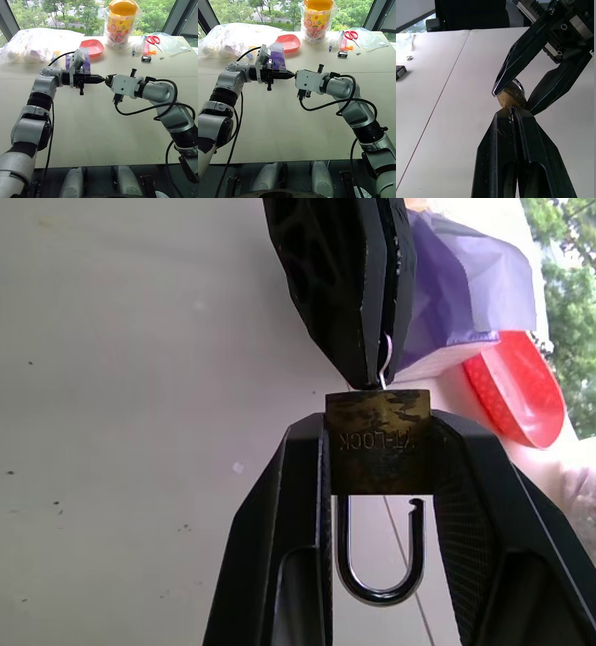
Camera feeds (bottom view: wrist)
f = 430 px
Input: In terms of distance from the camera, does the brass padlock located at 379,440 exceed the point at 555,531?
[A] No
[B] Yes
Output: B
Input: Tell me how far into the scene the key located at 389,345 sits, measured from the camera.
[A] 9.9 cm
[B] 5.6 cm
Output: A
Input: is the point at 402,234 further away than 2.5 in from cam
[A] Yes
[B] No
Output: A
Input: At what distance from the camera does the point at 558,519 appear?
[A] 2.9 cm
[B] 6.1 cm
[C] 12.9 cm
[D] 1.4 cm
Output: B
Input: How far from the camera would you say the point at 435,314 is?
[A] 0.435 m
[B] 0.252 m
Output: B
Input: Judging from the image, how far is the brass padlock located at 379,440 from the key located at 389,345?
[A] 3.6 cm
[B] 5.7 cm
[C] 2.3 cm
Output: C
